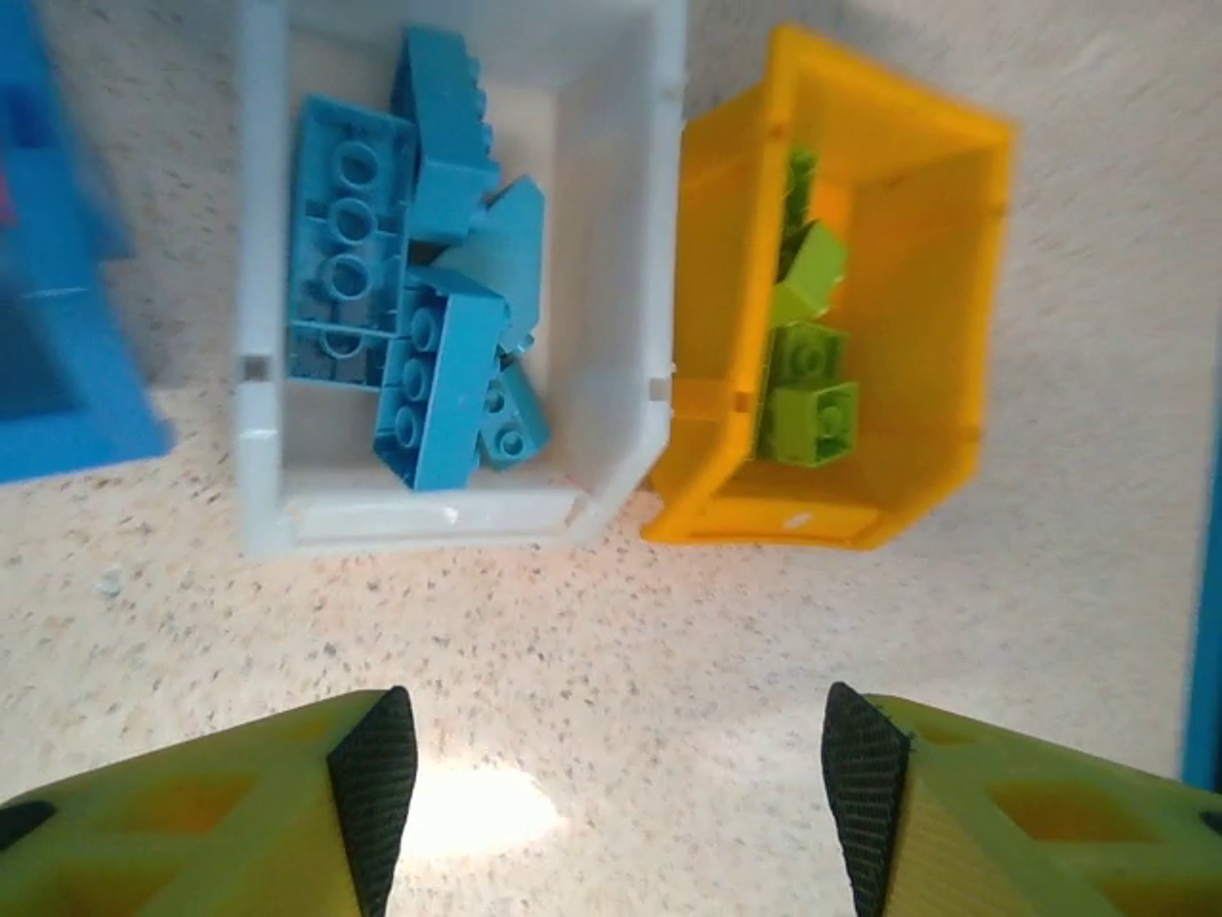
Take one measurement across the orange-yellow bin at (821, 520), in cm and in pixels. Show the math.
Real size ~ 18.6 cm
Opposite edges: (807, 544), (858, 56)
Size in the image = sqrt((858 - 807)**2 + (544 - 56)**2) = 491 px
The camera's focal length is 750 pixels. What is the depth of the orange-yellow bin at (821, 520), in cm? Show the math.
Distance from the camera = focal length * real size / size in the image = 750 * 18.6 / 491 = 28.4 cm
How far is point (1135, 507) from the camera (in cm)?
47.9
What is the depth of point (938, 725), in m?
0.079
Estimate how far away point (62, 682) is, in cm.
23.1
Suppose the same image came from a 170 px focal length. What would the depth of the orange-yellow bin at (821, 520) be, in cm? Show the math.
Distance from the camera = focal length * real size / size in the image = 170 * 18.6 / 491 = 6.4 cm
